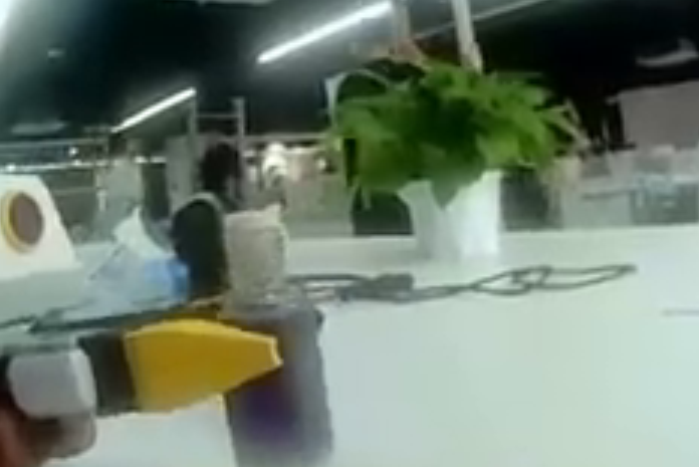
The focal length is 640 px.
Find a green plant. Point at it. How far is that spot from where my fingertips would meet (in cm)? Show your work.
Where the fingertips would meet: pixel (467, 439), depth ≈ 12.8 cm
Green plant: pixel (441, 125), depth ≈ 93.8 cm
Ahead = object depth - fingertip depth = 93.8 - 12.8 = 81.0 cm
Right of the fingertips ≈ 2.8 cm
Down from the fingertips ≈ -13.6 cm
Distance = √(ahead² + right² + down²) = √(81.0² + 2.8² + (-13.6)²) = 82.2 cm
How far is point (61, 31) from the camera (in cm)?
468.5
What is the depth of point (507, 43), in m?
5.77
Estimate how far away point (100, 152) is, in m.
5.10
